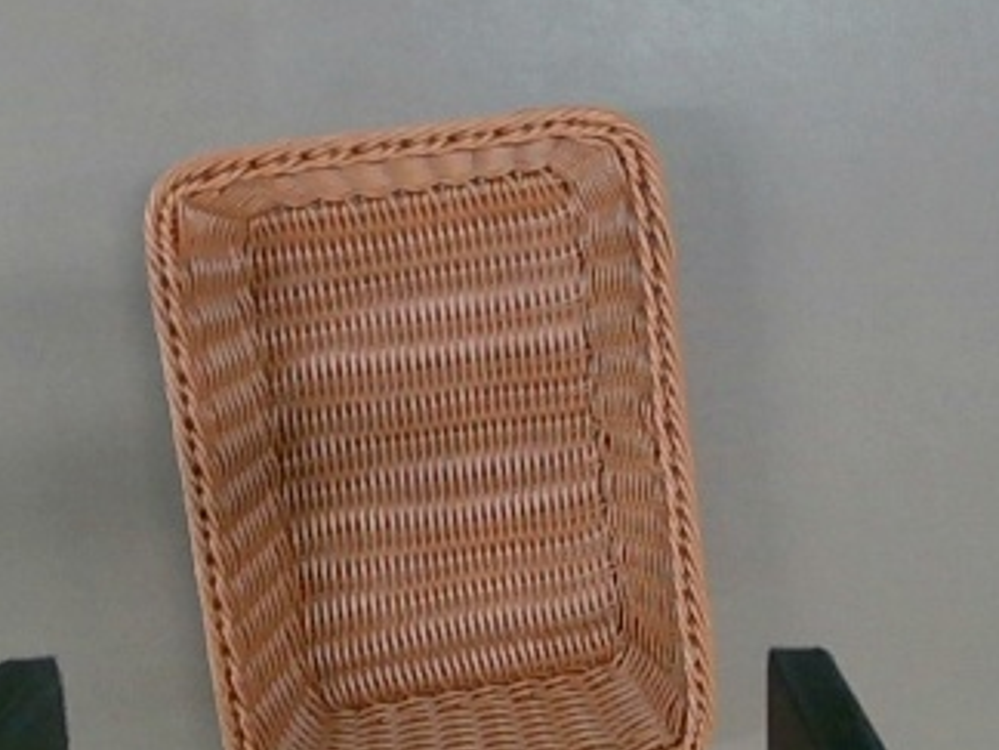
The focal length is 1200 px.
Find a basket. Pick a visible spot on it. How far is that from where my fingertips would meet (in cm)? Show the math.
Where the fingertips would meet: at (419, 674), depth: about 16.4 cm
Basket: at (417, 325), depth: about 62.4 cm
Forward = object depth - fingertip depth = 62.4 - 16.4 = 46.0 cm
Right of the fingertips: about -3.1 cm
Down from the fingertips: about -1.5 cm
Distance = sqrt(forward^2 + right^2 + down^2) = sqrt(46.0^2 + (-3.1)^2 + (-1.5)^2) = 46.1 cm
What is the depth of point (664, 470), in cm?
58.1
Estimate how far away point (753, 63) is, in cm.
61.2
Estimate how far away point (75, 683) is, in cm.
64.5
